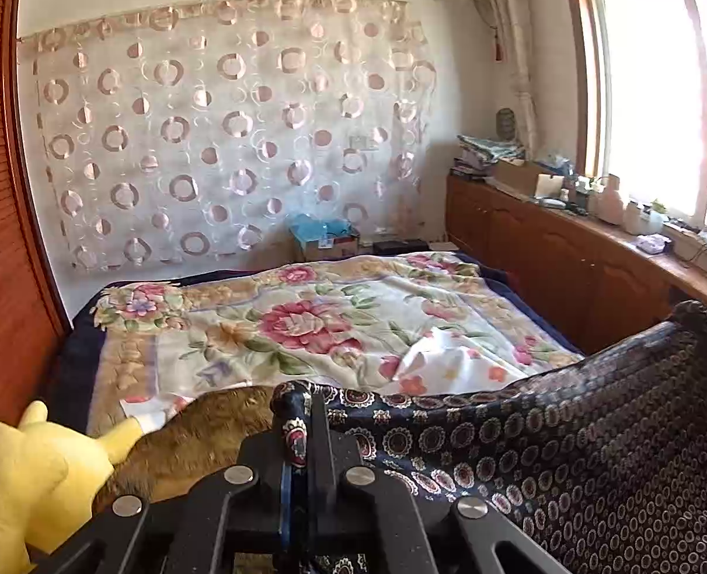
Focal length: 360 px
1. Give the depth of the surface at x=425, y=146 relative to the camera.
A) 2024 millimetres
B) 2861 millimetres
A
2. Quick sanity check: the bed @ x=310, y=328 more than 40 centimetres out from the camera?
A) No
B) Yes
B
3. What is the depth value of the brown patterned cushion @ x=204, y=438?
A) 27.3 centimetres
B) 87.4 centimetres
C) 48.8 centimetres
A
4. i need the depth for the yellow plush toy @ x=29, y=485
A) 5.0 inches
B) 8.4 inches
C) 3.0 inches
B
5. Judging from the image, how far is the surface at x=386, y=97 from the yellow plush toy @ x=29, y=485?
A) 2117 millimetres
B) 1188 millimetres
A
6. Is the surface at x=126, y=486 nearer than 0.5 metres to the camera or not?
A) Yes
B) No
A
